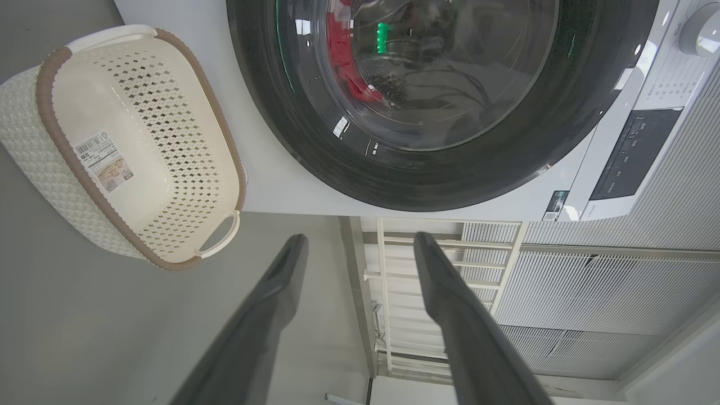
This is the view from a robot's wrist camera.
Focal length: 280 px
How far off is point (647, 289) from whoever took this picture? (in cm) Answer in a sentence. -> Along the camera's viewing axis, point (647, 289) is 149.0 cm out.
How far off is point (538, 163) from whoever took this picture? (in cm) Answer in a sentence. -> Along the camera's viewing axis, point (538, 163) is 36.3 cm out.
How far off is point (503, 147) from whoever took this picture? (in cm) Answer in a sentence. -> Along the camera's viewing axis, point (503, 147) is 37.5 cm out.
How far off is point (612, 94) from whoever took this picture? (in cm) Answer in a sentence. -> Along the camera's viewing axis, point (612, 94) is 30.3 cm out.
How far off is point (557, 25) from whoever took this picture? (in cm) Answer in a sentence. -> Along the camera's viewing axis, point (557, 25) is 29.8 cm out.
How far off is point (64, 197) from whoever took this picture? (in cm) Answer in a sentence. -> Along the camera's viewing axis, point (64, 197) is 27.6 cm out.
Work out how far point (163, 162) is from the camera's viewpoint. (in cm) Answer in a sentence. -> In this image, the depth of point (163, 162) is roughly 47.0 cm.
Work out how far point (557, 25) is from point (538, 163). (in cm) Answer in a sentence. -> Point (557, 25) and point (538, 163) sit about 16.5 cm from each other.
